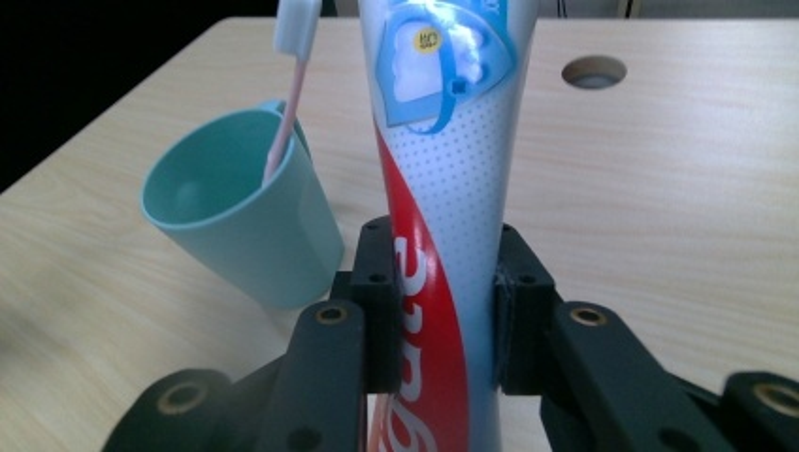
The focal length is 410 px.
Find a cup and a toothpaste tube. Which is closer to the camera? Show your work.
Cup: pixel (257, 228), depth ≈ 19.6 cm
Toothpaste tube: pixel (447, 46), depth ≈ 7.0 cm
Depths: 7.0 < 19.6
Answer: toothpaste tube
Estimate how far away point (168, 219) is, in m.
0.22
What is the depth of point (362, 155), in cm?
34.4
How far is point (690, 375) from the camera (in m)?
0.19
